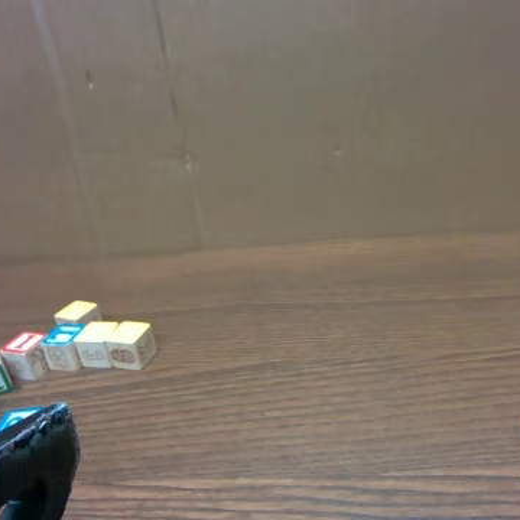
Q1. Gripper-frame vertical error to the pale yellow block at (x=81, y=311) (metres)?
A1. Down 0.166 m

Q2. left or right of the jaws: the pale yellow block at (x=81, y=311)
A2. Left

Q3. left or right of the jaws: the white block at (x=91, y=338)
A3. Left

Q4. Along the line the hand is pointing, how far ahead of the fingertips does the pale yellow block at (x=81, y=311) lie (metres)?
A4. 0.322 m

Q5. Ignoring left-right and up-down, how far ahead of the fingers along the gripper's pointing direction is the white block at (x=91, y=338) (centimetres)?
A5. 27.3 cm

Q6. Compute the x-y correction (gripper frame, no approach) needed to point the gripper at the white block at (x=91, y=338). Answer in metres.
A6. Left 0.187 m, down 0.165 m

